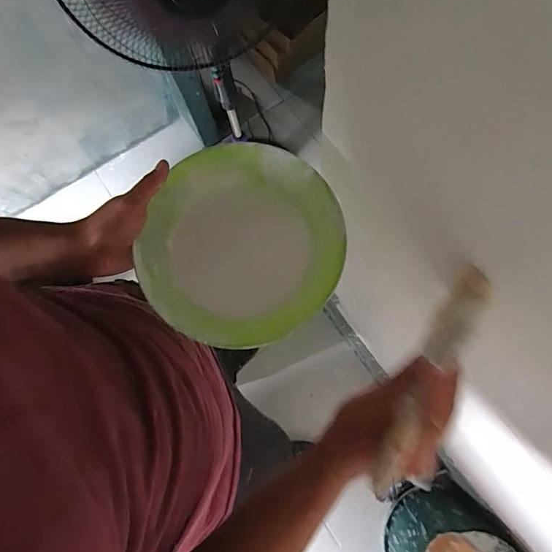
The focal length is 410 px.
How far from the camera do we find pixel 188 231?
1.510 feet

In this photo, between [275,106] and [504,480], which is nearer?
[504,480]

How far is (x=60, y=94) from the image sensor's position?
130.0cm

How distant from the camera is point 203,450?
0.388 meters

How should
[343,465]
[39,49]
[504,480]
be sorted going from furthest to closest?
[39,49]
[504,480]
[343,465]

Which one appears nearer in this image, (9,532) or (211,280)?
(9,532)

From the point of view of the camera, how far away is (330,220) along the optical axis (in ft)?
1.426

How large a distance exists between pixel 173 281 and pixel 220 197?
0.104m

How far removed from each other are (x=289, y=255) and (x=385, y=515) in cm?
118.5

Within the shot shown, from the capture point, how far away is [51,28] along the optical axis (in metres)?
1.130

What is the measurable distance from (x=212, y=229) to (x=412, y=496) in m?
1.178

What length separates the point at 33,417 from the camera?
247mm

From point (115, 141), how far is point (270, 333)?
4.531ft

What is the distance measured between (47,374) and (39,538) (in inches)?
3.48

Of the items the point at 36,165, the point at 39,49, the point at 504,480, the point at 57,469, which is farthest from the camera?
the point at 36,165

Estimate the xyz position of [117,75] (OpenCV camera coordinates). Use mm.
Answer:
(-507, -649, 1306)

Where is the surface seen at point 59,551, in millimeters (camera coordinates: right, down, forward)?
(-103, 132, 220)

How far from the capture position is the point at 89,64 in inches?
48.74

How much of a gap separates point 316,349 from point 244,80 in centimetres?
114.4

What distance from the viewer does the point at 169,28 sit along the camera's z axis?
73.7 cm

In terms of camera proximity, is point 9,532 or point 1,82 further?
point 1,82

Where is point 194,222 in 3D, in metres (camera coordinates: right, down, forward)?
(-0.089, -0.061, 0.459)

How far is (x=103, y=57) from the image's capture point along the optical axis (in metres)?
1.228
